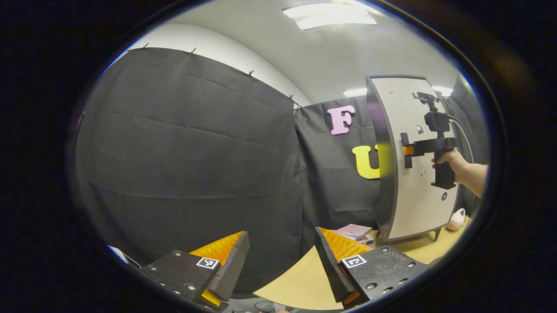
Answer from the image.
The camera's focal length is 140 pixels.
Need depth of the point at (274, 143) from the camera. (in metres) about 1.143 m
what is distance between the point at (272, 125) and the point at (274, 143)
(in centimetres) about 18.0 cm
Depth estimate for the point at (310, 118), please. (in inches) about 58.8 in
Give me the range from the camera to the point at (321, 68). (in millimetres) about 2159 mm
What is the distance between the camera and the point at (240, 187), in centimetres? about 80.3 cm
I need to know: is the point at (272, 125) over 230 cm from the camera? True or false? false
